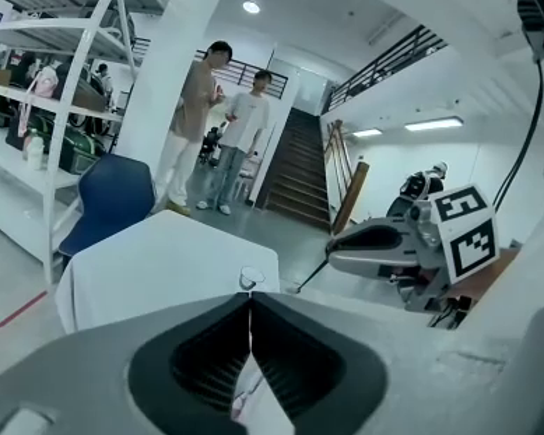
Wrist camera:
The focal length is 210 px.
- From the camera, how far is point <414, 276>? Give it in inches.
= 9.0
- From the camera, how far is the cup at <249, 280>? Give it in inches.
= 24.5
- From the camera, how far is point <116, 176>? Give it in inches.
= 40.4
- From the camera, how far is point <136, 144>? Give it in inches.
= 44.8
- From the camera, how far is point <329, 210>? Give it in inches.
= 161.3
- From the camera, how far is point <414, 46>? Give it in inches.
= 98.2
